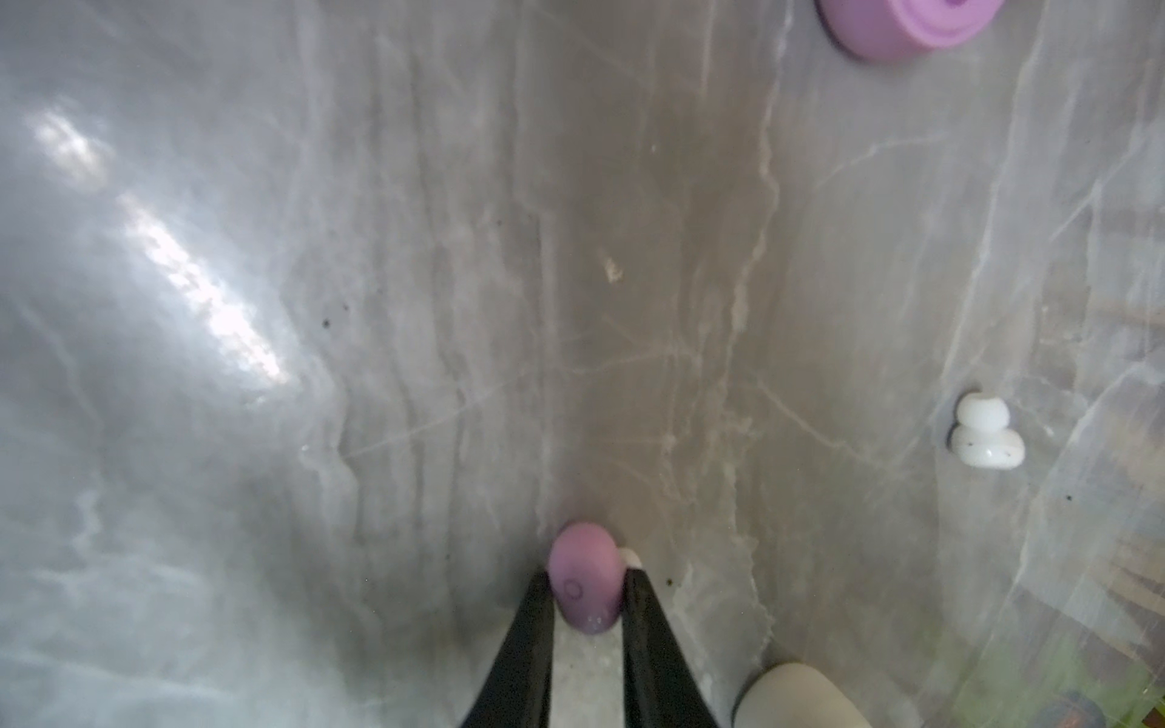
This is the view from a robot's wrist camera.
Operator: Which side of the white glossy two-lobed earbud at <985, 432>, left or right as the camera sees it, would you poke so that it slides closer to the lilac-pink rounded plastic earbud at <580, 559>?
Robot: right
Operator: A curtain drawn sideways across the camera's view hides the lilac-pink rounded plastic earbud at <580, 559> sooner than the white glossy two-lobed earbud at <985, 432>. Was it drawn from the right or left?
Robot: left
